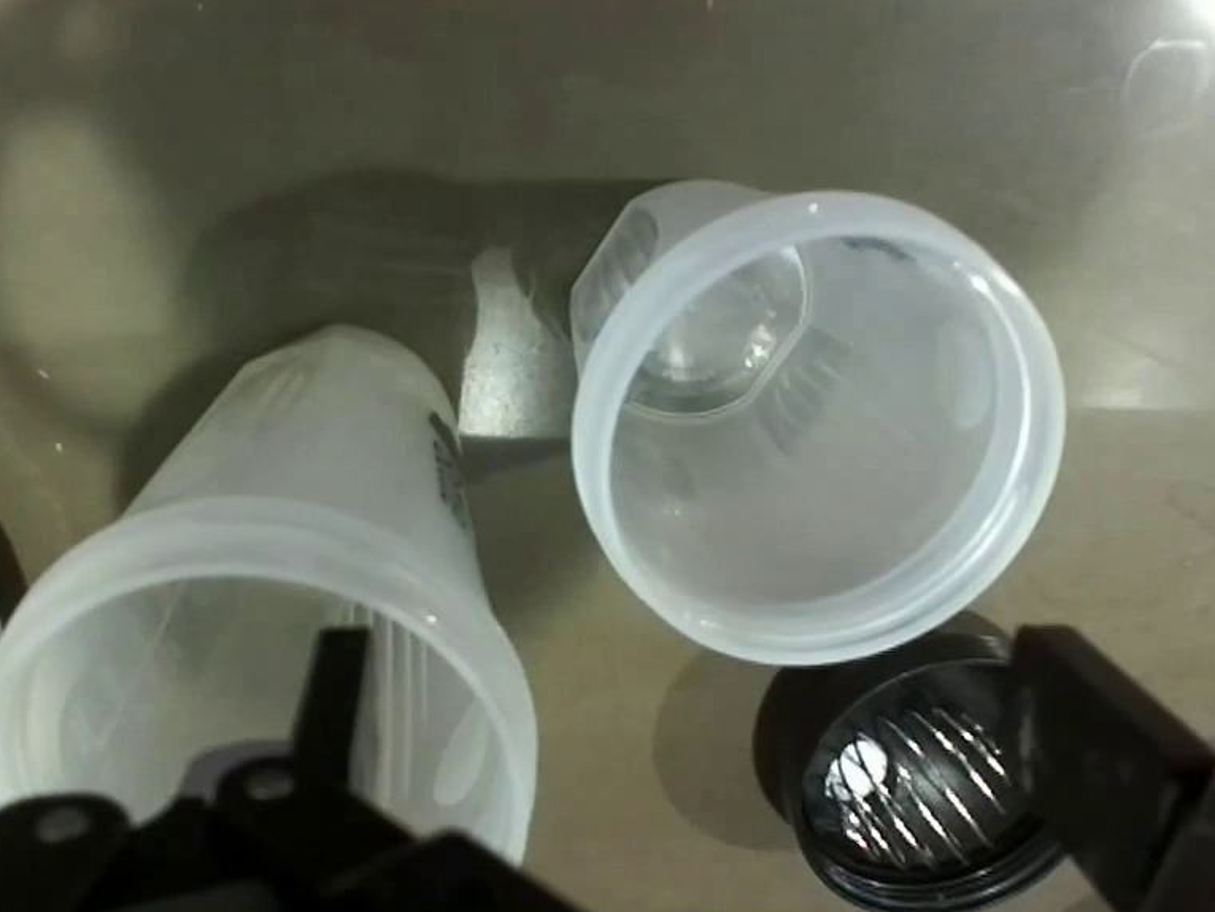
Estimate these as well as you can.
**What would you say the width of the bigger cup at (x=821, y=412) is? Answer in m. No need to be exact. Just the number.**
0.09

